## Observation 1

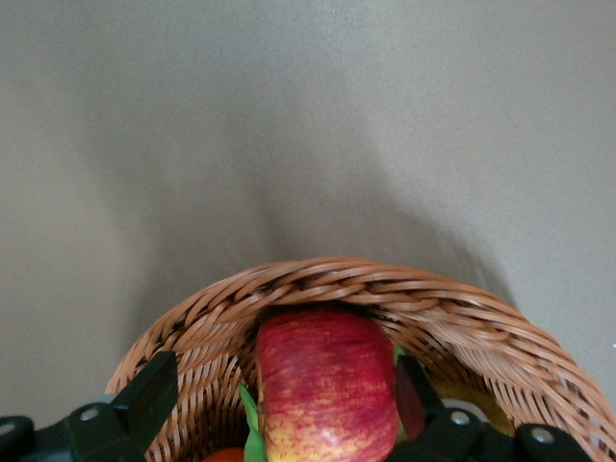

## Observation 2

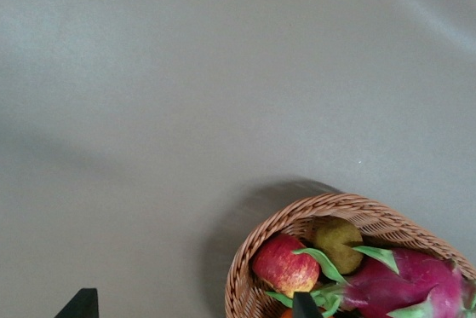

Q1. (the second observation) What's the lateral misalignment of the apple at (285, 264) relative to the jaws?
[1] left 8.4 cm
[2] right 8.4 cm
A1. 2

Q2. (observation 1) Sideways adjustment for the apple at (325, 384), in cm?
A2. Right 1.6 cm

